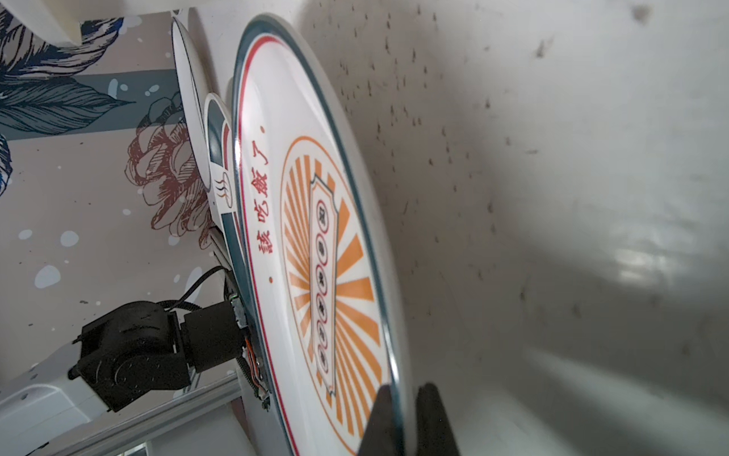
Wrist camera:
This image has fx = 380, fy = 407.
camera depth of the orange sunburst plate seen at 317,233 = 6 inches
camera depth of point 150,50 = 26 inches
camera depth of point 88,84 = 25 inches
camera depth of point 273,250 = 9 inches
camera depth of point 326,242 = 6 inches
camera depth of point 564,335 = 3 inches
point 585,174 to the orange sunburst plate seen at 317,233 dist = 4 inches
